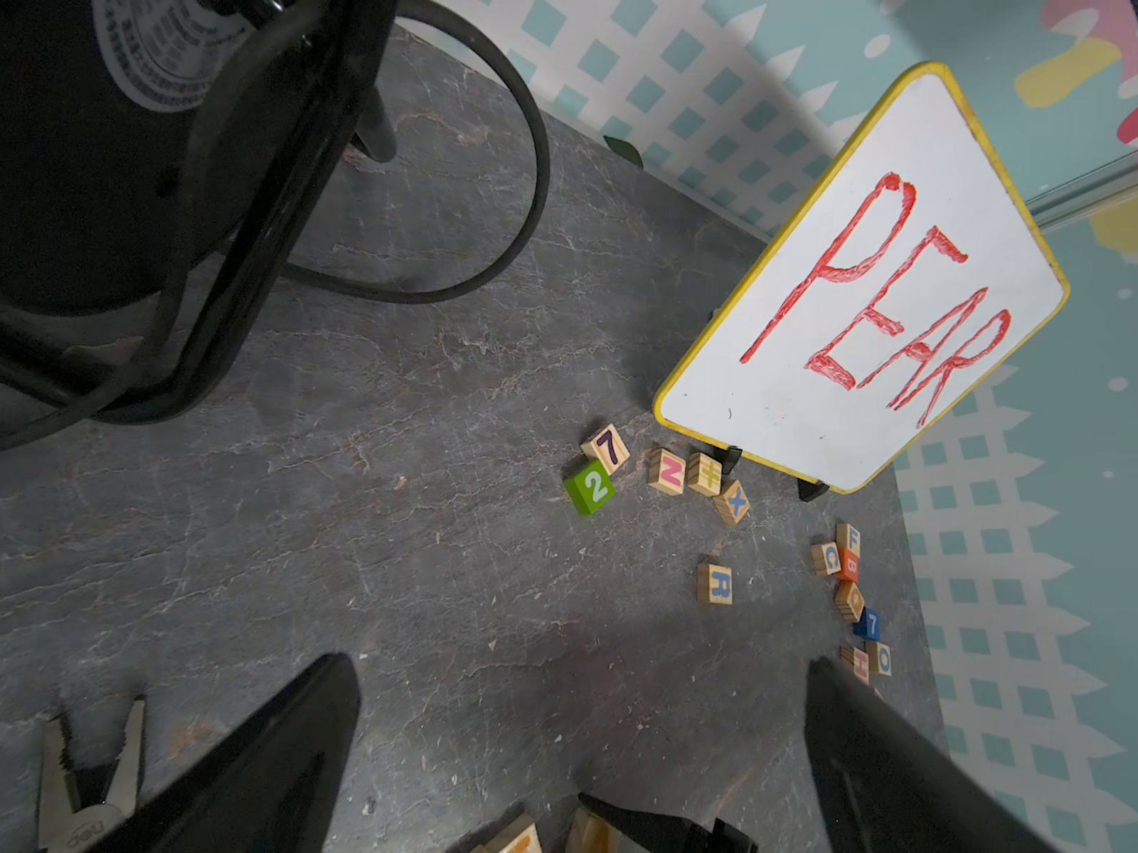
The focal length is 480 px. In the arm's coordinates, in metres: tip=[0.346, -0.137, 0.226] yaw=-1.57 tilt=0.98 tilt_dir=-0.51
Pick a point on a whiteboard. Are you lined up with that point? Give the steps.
Whiteboard: pixel (909, 276)
Spot straight below the gripper: (346, 628)
Offset right in the picture ≈ 0.343 m
Offset up in the picture ≈ 0.240 m
Picture right, in the arm's axes = (cos(yaw), sin(yaw)) = (cos(-1.57), sin(-1.57)) = (0.001, -1.000)
Picture up, in the arm's axes = (-sin(yaw), cos(yaw)) = (1.000, 0.001)
Move = offset right * picture right + offset up * picture up = 0.343 * (0.001, -1.000) + 0.240 * (1.000, 0.001) = (0.240, -0.343) m
New position = tip + move = (0.346, -0.137) + (0.240, -0.343) = (0.586, -0.480) m
Length of the move = sqrt(0.240^2 + (-0.343)^2) = 0.419 m
Lined up (within 0.02 m)? 0.419 >= 0.02, so no
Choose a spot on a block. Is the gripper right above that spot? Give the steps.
Block: pixel (592, 490)
Spot straight below the gripper: (346, 628)
Offset right in the picture ≈ 0.155 m
Offset up in the picture ≈ 0.086 m
Picture right, in the arm's axes = (cos(yaw), sin(yaw)) = (cos(-1.57), sin(-1.57)) = (0.001, -1.000)
Picture up, in the arm's axes = (-sin(yaw), cos(yaw)) = (1.000, 0.001)
Move = offset right * picture right + offset up * picture up = 0.155 * (0.001, -1.000) + 0.086 * (1.000, 0.001) = (0.086, -0.155) m
New position = tip + move = (0.346, -0.137) + (0.086, -0.155) = (0.432, -0.292) m
Length of the move = sqrt(0.086^2 + (-0.155)^2) = 0.177 m
Lined up (within 0.02 m)? 0.177 >= 0.02, so no
